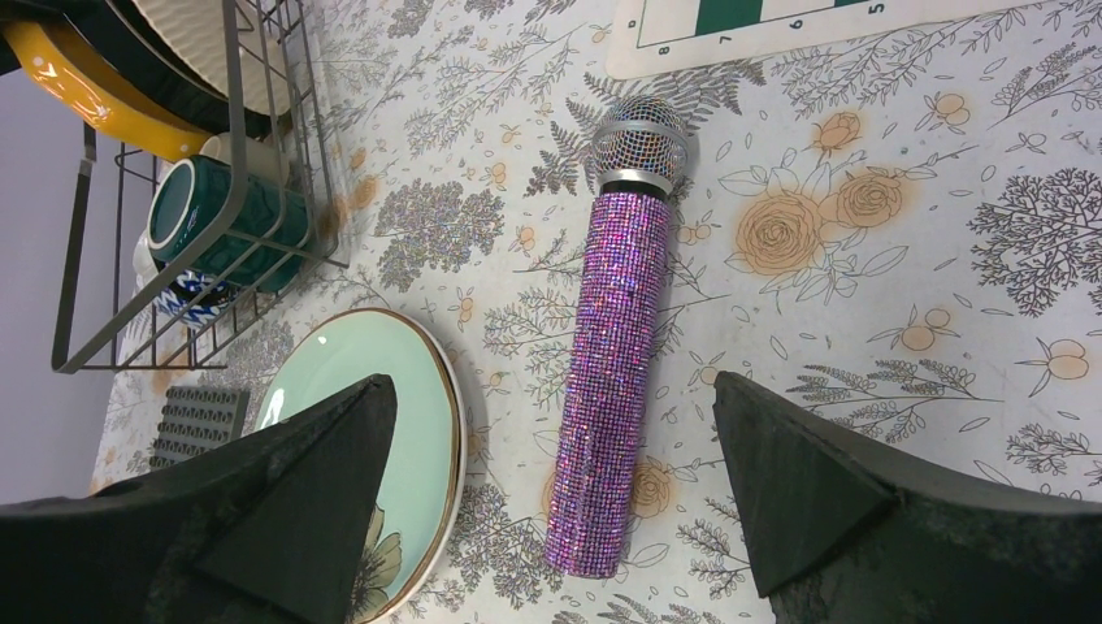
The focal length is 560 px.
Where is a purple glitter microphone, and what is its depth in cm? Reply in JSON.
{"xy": [641, 143], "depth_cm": 27.4}
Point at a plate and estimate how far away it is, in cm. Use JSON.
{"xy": [369, 341], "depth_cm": 39.0}
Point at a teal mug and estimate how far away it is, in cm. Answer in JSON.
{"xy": [192, 191], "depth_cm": 38.2}
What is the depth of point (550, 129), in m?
0.370
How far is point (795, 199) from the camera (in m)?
0.273
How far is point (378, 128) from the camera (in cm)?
47.4
